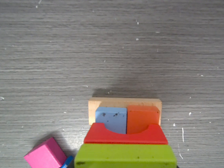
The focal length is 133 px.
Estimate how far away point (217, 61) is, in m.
0.139
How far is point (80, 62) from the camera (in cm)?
13.7
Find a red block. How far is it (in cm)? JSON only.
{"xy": [125, 137], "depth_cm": 9.7}
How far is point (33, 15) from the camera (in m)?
0.128
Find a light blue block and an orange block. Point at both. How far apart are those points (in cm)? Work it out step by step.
Light blue block: at (112, 119), depth: about 12.1 cm
Orange block: at (142, 119), depth: about 12.1 cm
Difference across the image: about 2.8 cm
Depth difference = 12.1 - 12.1 = 0.0 cm
Total distance = sqrt(difference across the image^2 + depth difference^2) = sqrt(2.8^2 + 0.0^2) = 2.8 cm
